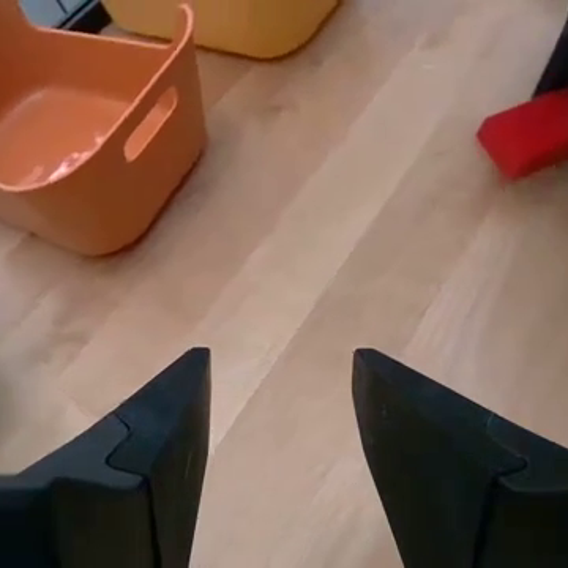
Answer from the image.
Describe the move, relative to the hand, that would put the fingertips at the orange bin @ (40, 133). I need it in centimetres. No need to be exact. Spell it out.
Fifteen centimetres left, four centimetres up, thirty centimetres forward.
